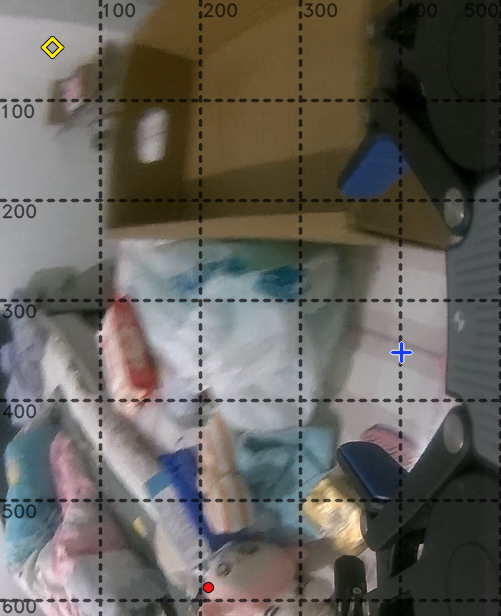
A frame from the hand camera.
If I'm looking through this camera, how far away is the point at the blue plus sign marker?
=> ~27.9 cm
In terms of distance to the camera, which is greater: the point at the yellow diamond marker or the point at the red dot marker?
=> the point at the yellow diamond marker
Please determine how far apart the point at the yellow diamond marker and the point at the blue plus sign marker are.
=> ~192.5 cm
